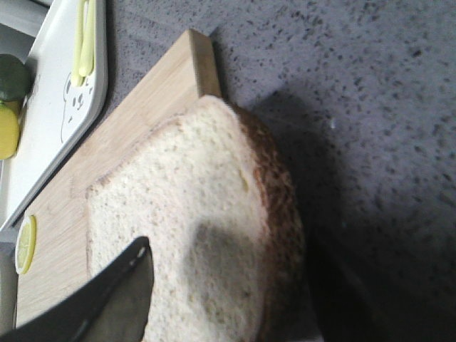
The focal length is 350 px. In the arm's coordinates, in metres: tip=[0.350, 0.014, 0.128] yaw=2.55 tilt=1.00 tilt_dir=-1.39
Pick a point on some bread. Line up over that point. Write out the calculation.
Bread: at (204, 188)
Going straight down, the gripper lands at: (234, 259)
Gap right in the image ≈ -0.012 m
Gap up in the image ≈ 0.025 m
Image right, in the arm's axes = (cos(yaw), sin(yaw)) = (cos(2.55), sin(2.55)) = (-0.830, 0.558)
Image up, in the arm's axes = (-sin(yaw), cos(yaw)) = (-0.558, -0.830)
Move = gap right * image right + gap up * image up = -0.012 * (-0.830, 0.558) + 0.025 * (-0.558, -0.830) = (-0.004, -0.027) m
Goal = tip + move = (0.350, 0.014) + (-0.004, -0.027) = (0.346, -0.013) m
Length of the move = sqrt((-0.004)^2 + (-0.027)^2) = 0.027 m
Lined up already (within 0.02 m)? 0.027 >= 0.02, so no
